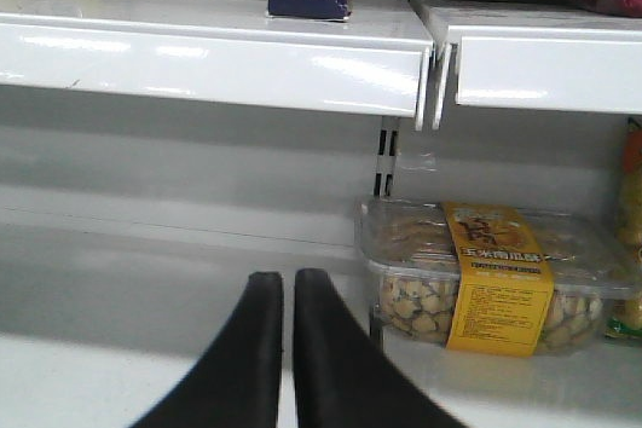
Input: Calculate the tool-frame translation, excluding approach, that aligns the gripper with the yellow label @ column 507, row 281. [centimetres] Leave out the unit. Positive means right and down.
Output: (18.3, 19.3)
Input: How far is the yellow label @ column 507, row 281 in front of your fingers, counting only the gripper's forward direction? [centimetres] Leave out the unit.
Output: 31.8
